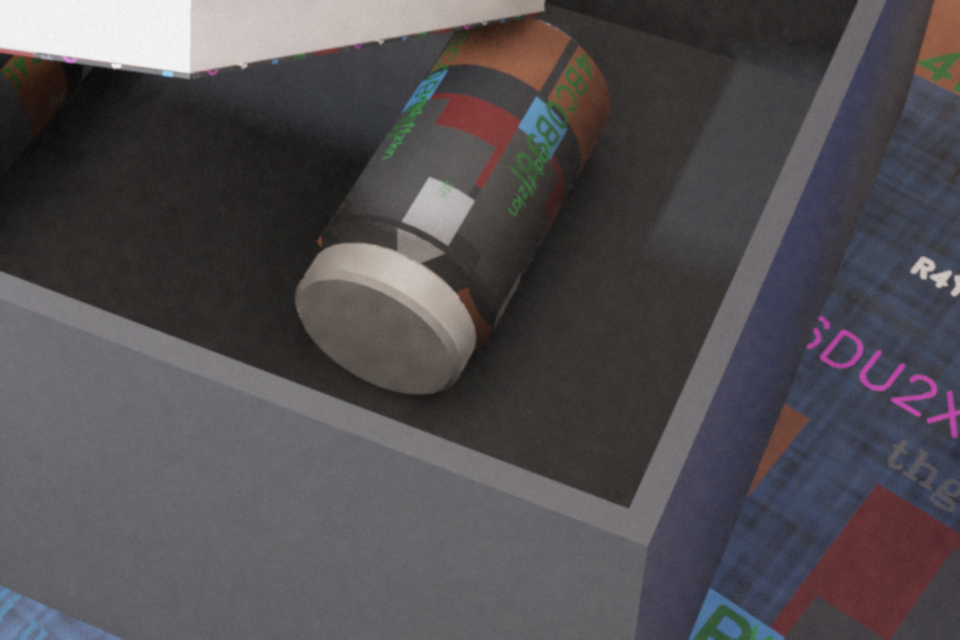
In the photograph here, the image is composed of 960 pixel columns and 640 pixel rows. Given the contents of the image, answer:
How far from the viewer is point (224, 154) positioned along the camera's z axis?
1.882ft

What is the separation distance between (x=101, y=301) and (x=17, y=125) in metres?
0.067

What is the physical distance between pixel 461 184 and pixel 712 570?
0.137 meters

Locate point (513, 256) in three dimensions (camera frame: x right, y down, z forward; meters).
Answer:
(0.010, -0.020, 0.493)

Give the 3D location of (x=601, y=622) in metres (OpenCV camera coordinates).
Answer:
(0.025, 0.061, 0.322)

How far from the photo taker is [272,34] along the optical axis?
0.379 meters

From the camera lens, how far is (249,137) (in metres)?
0.578

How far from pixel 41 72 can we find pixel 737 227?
244 millimetres

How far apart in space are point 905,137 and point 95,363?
34.8cm

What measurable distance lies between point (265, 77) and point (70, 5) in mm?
238

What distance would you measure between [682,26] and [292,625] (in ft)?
0.980

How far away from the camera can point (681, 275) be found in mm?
538

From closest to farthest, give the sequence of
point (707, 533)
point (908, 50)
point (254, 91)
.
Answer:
point (707, 533) < point (908, 50) < point (254, 91)

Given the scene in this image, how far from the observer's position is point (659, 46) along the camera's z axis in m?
0.603

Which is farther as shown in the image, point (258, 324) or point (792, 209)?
point (258, 324)

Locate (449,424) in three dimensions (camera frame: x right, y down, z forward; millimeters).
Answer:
(-10, 33, 504)

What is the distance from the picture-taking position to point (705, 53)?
600 millimetres

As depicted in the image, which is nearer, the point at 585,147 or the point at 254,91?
the point at 585,147

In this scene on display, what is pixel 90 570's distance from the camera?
431 mm

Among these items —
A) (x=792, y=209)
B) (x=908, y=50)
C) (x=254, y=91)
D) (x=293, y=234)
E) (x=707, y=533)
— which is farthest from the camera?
(x=254, y=91)

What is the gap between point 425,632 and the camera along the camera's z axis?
0.365 meters

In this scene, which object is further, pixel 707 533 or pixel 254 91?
pixel 254 91

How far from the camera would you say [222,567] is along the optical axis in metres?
0.388
